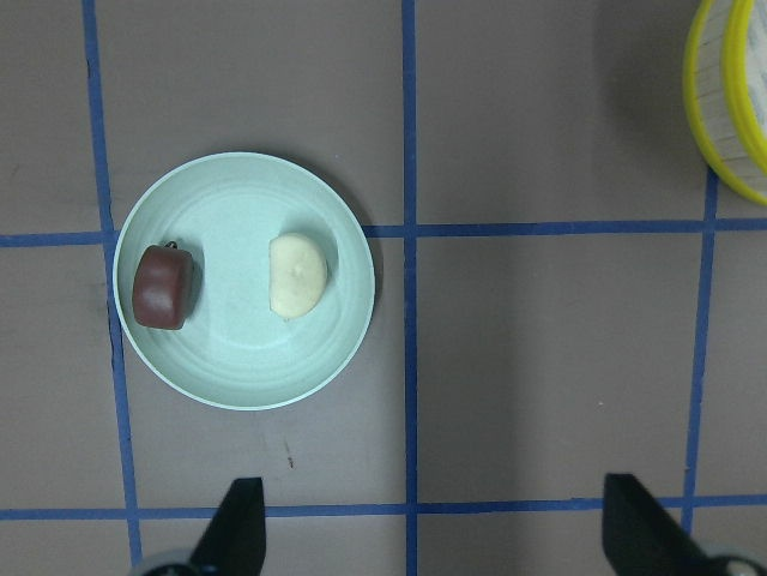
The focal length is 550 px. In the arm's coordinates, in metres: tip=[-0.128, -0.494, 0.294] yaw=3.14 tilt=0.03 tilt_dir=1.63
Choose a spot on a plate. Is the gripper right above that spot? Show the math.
Plate: at (235, 357)
Going straight down, the gripper lands at: (401, 309)
Error right in the image ≈ -0.138 m
Error up in the image ≈ -0.038 m
Image right, in the arm's axes = (cos(yaw), sin(yaw)) = (cos(3.14), sin(3.14)) = (-1.000, 0.002)
Image up, in the arm's axes = (-sin(yaw), cos(yaw)) = (-0.002, -1.000)
Move = error right × image right + error up × image up = -0.138 × (-1.000, 0.002) + (-0.038) × (-0.002, -1.000) = (0.138, 0.038) m
New position = tip + move = (-0.128, -0.494) + (0.138, 0.038) = (0.010, -0.456) m
Distance to move = √(0.138² + 0.038²) = 0.143 m
Lined up (within 0.02 m)? 0.143 ≥ 0.02, so no
